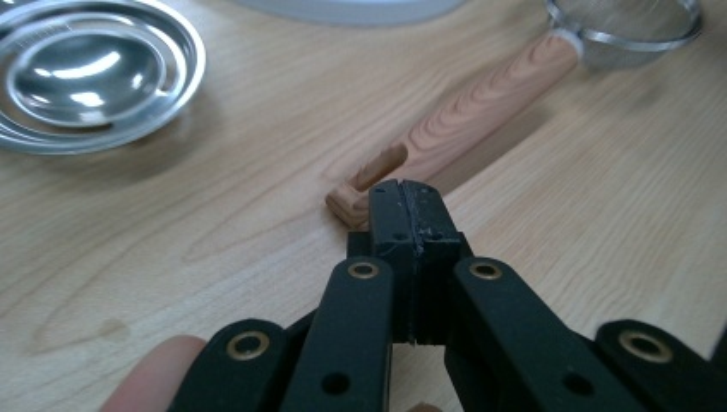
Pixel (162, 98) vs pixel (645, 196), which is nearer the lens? pixel (162, 98)
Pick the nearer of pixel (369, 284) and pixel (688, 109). pixel (369, 284)
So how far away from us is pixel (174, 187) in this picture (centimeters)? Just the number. 11.7
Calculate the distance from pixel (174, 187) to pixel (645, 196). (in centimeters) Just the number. 18.2
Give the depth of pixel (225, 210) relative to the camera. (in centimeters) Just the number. 11.7
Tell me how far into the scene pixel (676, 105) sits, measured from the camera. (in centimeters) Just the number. 19.0
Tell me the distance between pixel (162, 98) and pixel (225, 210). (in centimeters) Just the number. 4.3
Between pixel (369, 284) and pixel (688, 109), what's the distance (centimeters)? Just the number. 21.8
